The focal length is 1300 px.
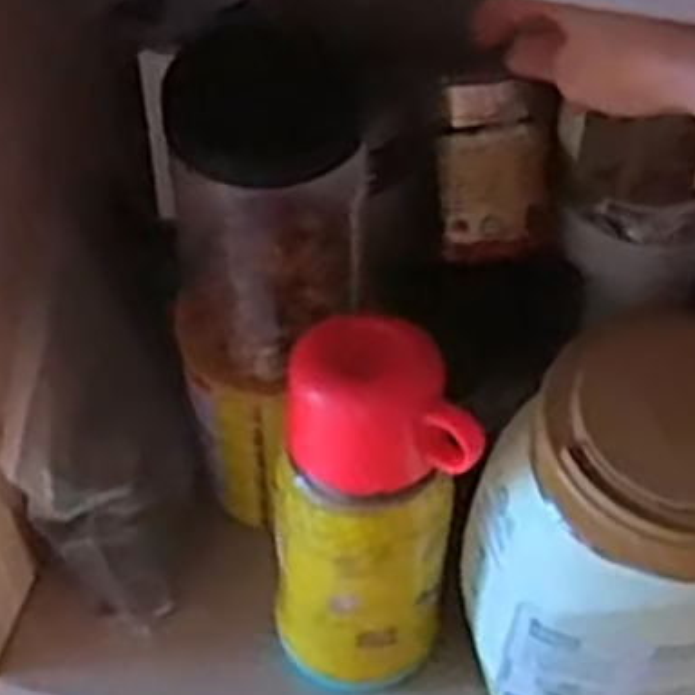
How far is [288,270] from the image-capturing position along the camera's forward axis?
0.563 m

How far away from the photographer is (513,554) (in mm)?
522

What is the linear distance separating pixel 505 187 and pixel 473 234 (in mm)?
27

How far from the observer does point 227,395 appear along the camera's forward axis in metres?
0.617

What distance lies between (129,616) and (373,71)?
0.296 metres

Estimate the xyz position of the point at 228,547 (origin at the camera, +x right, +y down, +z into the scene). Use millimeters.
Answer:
(-63, 105, 689)

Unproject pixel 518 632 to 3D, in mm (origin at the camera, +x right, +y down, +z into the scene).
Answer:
(69, 115, 534)

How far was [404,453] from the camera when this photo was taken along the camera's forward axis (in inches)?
19.98

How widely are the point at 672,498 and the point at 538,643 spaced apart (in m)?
0.100

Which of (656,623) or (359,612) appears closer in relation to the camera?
(656,623)

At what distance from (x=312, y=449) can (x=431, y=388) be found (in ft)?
0.179

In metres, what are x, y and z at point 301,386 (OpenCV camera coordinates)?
(-0.018, 0.015, 0.502)

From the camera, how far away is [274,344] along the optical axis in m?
0.583

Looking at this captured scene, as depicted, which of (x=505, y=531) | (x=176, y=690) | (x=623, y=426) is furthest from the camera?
(x=176, y=690)

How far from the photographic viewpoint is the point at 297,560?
57.1 cm

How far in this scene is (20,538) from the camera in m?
0.642

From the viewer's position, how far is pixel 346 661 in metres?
0.622

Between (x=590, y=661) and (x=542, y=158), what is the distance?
226 mm

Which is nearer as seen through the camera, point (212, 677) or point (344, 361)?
point (344, 361)

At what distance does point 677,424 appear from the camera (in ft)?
1.542

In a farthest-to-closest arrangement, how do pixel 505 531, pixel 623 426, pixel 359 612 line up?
pixel 359 612 → pixel 505 531 → pixel 623 426

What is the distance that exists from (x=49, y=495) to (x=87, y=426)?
0.052 m

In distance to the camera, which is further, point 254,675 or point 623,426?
point 254,675
